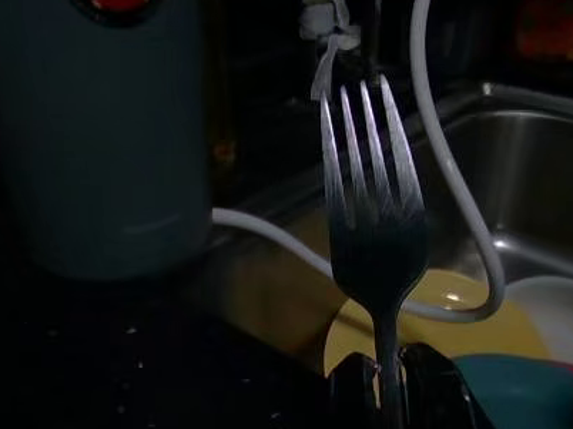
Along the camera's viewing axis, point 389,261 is 11.8 cm out.
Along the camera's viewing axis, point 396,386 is 9.2 cm out.
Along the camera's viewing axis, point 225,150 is 42.5 cm out.
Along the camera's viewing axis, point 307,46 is 51.2 cm out.
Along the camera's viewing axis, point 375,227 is 12.1 cm out.
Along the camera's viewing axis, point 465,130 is 58.6 cm out.
